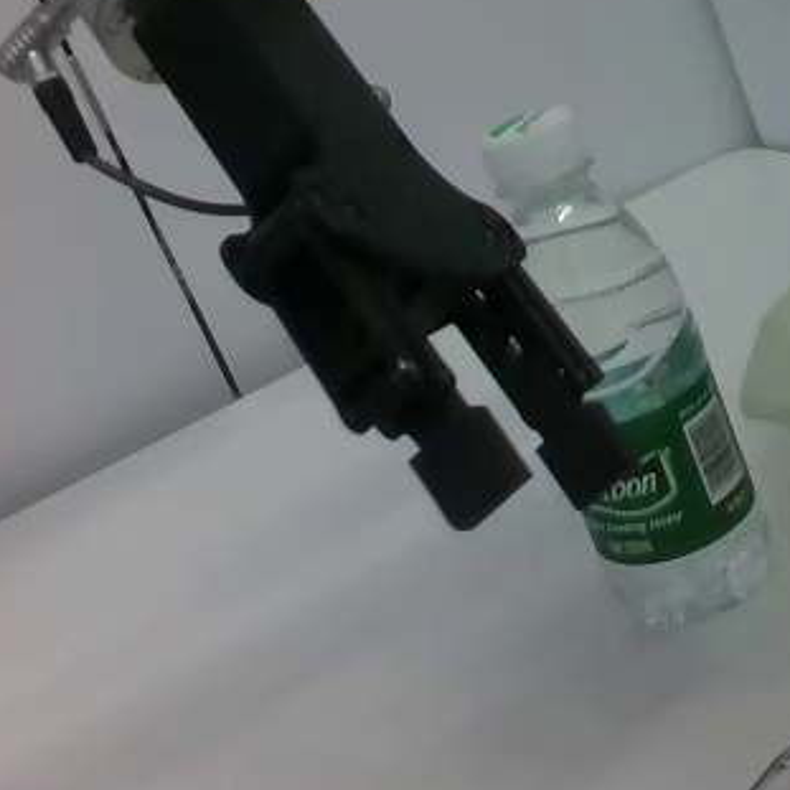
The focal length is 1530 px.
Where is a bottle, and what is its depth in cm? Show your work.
Location: (682, 537)
Endpoints: (530, 115), (709, 613)
Size in pixels = sqrt((709 - 530)^2 + (613 - 115)^2) = 529 px
Real size: about 17.7 cm
Distance from the camera = focal length * real size / size in pixels = 1530 * 17.7 / 529 = 51.2 cm
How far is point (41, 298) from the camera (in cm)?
86.0
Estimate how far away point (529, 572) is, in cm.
59.1
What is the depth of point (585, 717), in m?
0.493
